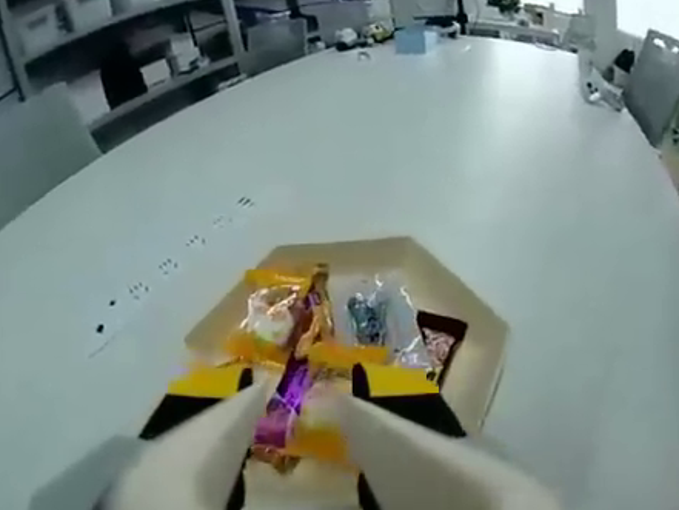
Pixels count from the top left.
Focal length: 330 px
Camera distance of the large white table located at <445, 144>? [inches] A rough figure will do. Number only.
17

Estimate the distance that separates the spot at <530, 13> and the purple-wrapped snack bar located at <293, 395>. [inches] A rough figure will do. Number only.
146

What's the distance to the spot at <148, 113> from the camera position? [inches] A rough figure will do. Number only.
74

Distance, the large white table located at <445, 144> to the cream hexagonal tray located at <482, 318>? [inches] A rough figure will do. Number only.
13

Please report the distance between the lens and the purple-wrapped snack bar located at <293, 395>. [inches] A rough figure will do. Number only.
7

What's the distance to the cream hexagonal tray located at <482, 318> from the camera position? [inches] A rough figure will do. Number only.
8

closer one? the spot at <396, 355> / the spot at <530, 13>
spot at <396, 355>

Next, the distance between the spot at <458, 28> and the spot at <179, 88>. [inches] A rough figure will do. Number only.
78

